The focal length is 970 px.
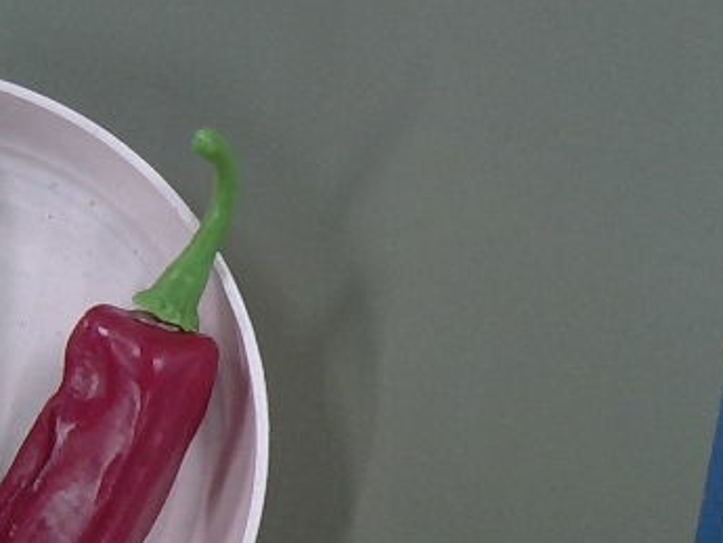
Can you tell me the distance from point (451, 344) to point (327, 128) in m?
0.073

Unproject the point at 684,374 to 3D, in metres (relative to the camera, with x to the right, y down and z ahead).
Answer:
(0.094, 0.030, 0.275)

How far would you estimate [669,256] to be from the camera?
0.920 ft

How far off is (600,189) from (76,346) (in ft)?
0.496

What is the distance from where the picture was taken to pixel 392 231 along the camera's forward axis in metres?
0.285

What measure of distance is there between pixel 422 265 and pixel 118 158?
8.7 centimetres

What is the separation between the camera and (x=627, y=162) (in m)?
0.285

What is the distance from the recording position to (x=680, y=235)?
0.281 metres

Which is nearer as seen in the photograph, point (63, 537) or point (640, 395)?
point (63, 537)

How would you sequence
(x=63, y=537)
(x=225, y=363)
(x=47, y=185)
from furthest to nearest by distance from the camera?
(x=47, y=185) > (x=225, y=363) > (x=63, y=537)

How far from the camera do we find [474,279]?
0.282m

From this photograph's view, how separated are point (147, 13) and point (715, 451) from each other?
20.9 cm

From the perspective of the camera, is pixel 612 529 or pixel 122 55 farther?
pixel 122 55

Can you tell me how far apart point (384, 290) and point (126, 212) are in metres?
0.074

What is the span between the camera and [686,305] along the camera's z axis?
10.95 inches

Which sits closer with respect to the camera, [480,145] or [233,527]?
[233,527]

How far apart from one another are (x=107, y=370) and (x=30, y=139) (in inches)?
2.92

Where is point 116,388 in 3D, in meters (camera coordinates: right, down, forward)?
(-0.059, 0.029, 0.240)

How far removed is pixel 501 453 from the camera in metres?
0.274

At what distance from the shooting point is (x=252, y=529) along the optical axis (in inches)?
9.68

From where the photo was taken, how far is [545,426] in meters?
0.275

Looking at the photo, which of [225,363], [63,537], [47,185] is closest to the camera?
[63,537]

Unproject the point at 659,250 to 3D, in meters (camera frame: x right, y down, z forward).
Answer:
(0.087, -0.006, 0.281)
